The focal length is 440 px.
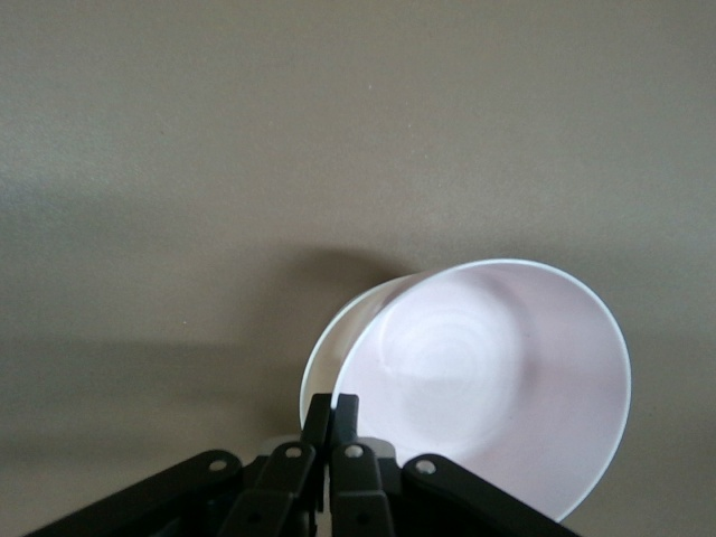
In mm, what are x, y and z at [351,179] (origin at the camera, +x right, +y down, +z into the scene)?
(-5, -47, 219)

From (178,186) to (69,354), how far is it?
0.310 feet

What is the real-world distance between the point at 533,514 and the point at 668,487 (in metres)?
0.258

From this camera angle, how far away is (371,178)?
0.726ft

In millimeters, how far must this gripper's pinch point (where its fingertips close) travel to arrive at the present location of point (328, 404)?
21

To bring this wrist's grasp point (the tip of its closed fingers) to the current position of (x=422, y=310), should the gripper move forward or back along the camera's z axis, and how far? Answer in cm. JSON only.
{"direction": "forward", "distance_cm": 2.6}

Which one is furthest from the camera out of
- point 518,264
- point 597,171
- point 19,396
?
point 597,171

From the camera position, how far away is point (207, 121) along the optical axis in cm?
20.3

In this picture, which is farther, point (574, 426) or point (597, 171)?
point (597, 171)

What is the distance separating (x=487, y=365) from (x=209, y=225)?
14.6 cm

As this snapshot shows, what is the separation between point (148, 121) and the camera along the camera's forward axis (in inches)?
7.79

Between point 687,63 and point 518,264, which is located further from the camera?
point 687,63

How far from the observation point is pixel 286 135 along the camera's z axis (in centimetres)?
21.1

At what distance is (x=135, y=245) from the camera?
0.203 metres

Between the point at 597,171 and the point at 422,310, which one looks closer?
the point at 422,310

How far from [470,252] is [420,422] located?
0.093 meters

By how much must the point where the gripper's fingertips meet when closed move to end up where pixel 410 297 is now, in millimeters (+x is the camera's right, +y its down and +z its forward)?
(31, -52, 24)

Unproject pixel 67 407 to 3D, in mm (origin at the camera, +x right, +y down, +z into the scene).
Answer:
(-141, 64, 206)

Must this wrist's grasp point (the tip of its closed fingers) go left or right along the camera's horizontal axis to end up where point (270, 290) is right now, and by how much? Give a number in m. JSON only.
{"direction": "left", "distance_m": 0.036}

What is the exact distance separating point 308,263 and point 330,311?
0.028 meters

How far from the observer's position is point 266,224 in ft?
0.702

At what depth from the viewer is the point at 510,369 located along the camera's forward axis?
0.195 meters

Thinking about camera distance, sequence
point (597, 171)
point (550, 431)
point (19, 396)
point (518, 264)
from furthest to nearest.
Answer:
point (597, 171), point (19, 396), point (550, 431), point (518, 264)

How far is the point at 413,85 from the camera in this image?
0.721ft

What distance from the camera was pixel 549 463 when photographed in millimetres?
174

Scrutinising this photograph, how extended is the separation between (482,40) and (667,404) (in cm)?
24.5

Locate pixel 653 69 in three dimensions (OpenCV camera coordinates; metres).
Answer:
(0.166, -0.115, 0.244)
